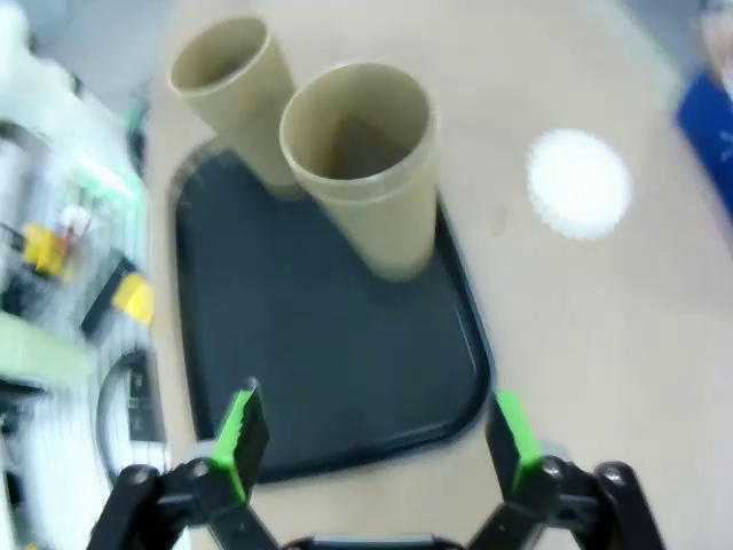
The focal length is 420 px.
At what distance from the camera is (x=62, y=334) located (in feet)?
1.93

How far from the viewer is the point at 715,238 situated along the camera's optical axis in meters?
0.30

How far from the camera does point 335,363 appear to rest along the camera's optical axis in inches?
13.26

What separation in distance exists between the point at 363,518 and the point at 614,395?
0.739ft

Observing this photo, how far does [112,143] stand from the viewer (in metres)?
0.57

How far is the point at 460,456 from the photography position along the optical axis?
0.30 metres

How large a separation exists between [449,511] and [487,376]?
0.368 feet

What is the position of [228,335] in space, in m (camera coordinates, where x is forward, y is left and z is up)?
(0.362, 0.132, -0.044)

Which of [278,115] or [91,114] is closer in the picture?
[278,115]

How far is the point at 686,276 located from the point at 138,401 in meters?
0.67

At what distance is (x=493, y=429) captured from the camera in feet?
0.42

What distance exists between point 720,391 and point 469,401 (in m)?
0.23

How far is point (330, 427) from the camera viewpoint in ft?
1.06

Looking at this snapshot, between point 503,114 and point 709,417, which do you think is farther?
point 503,114

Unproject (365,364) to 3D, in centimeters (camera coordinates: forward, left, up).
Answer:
(33.2, 0.6, -6.3)

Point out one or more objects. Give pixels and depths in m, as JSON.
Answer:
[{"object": "bare coaster", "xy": [578, 185], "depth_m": 0.339}]

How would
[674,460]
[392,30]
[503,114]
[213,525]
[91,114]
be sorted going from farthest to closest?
[91,114] > [392,30] > [503,114] > [674,460] > [213,525]

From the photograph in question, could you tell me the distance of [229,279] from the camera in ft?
1.24
